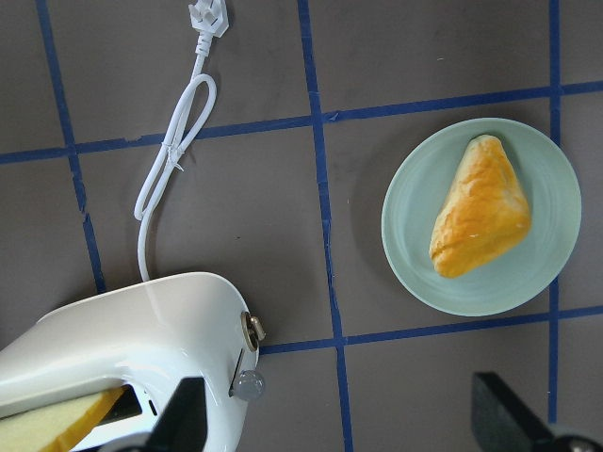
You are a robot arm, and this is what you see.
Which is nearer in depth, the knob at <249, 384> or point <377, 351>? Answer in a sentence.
In the comparison between the knob at <249, 384> and point <377, 351>, the closer to the camera is the knob at <249, 384>.
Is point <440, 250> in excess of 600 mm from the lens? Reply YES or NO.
NO
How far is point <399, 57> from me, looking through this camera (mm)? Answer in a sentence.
Relative to the camera, point <399, 57> sits at a depth of 421 mm.
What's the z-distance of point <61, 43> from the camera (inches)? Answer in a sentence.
The depth of point <61, 43> is 16.2 in.
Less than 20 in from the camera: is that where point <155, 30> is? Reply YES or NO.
YES
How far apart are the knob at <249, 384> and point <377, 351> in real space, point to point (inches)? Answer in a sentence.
Going straight from the knob at <249, 384> to point <377, 351> covers 7.8 in.
